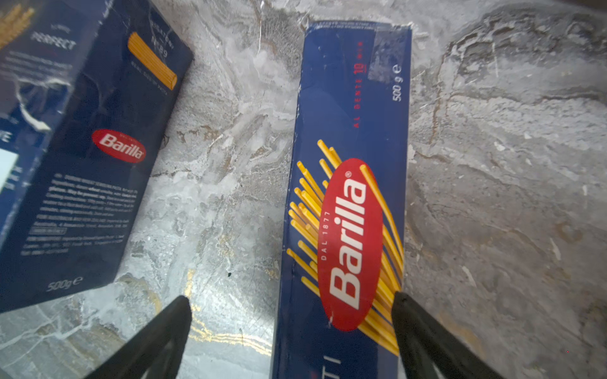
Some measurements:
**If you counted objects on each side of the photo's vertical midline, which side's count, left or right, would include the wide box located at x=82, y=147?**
left

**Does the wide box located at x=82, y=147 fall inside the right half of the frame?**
no

